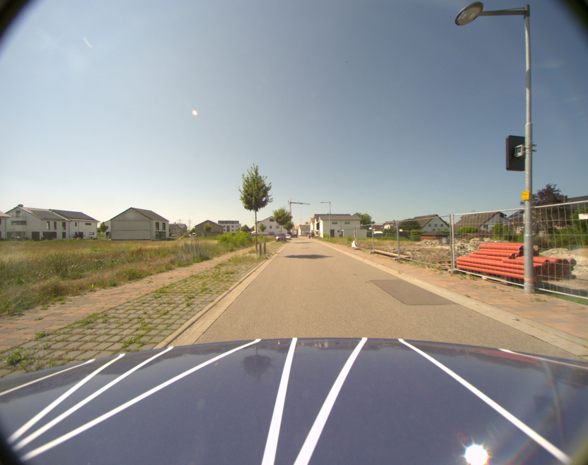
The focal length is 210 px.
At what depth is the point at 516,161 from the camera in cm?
471

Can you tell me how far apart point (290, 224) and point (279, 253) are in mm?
44985

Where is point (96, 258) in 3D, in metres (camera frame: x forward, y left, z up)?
(14.52, 13.98, -1.64)

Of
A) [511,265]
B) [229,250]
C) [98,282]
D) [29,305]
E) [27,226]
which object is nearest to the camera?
[29,305]

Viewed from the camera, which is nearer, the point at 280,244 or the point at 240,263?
the point at 240,263

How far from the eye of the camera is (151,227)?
197 ft

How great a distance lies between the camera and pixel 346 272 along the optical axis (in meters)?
8.49

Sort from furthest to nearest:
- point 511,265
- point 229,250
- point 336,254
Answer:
point 229,250 > point 336,254 > point 511,265

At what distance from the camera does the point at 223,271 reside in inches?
363

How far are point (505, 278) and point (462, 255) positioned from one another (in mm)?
19738

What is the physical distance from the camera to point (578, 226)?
3.77m

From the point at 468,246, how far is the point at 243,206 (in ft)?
78.7

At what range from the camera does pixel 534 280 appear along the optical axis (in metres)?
4.63

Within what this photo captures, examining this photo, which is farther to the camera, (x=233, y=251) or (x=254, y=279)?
(x=233, y=251)

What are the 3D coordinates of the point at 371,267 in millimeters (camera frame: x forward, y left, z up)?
(9389, -3450, -1491)

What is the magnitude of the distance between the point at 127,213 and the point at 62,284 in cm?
6998

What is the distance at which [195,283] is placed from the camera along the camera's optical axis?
6.89 m

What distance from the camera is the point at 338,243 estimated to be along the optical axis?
26261mm

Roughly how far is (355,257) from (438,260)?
1023 cm

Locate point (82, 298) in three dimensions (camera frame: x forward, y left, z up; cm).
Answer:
(513, 529, -157)

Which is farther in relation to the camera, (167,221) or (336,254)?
(167,221)

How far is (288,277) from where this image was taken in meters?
7.84

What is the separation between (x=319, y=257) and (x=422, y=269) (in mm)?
6320
